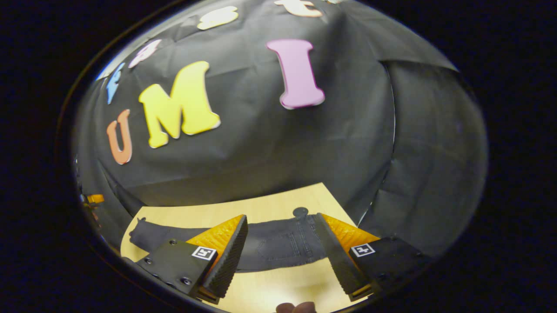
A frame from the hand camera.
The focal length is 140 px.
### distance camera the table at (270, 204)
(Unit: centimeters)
roughly 52.2 cm

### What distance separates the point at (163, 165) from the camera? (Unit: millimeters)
roughly 448 mm

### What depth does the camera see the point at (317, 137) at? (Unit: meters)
roughly 0.519 m

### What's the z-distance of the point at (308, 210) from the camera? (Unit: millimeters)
roughly 454 mm

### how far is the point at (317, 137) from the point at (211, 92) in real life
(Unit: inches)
roughly 17.3 in

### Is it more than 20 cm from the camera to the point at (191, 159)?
yes

